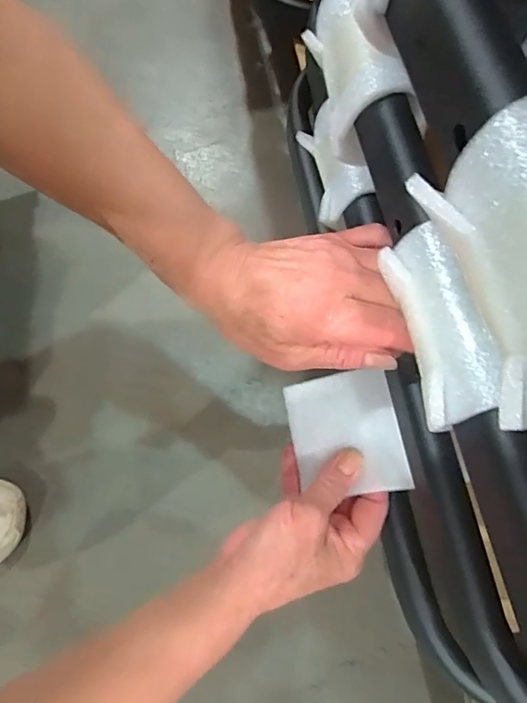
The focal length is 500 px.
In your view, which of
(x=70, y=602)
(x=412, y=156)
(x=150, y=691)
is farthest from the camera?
(x=70, y=602)

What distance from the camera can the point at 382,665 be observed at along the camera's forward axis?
444mm

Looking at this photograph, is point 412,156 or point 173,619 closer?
point 412,156

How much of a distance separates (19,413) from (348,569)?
0.37 meters

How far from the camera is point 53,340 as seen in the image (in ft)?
1.74

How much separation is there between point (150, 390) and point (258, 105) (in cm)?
41.0

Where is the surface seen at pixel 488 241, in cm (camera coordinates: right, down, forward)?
(6.1, -3.0, 13.3)

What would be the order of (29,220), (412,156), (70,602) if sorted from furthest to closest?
(29,220) > (70,602) > (412,156)

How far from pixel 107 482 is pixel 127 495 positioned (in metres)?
0.02

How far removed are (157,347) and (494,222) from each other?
0.43m

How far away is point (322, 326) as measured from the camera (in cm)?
23.7

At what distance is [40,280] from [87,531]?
0.893 feet

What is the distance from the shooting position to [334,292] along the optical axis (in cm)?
23.8

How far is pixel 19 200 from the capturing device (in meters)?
0.59

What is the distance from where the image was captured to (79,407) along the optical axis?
514mm

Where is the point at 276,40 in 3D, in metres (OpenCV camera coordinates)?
(0.018, -0.442, 0.690)

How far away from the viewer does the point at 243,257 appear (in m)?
0.26

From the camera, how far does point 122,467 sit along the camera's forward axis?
1.631ft

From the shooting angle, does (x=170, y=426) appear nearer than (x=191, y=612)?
No

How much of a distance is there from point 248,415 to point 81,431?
0.553 feet

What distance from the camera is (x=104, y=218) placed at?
0.860 ft

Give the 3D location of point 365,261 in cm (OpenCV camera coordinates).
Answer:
(5.2, -4.6, 25.1)

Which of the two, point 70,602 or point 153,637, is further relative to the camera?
point 70,602
